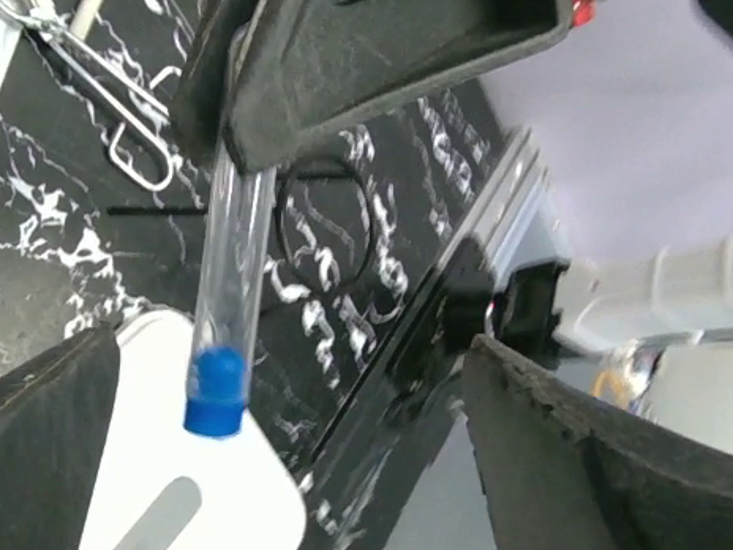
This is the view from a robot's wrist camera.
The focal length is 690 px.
Q1. Find the distance between the spot at pixel (544, 239) and the camera. Measure in meters.
A1. It's about 0.876 m away.

Q2. i need the depth for the spot at pixel (370, 209)
Measure in meters.
A2. It's roughly 0.607 m from the lens.

Q3. what's the gap in depth from the spot at pixel (656, 549) to the spot at pixel (337, 48)
Measure in meters.
A3. About 0.060 m.

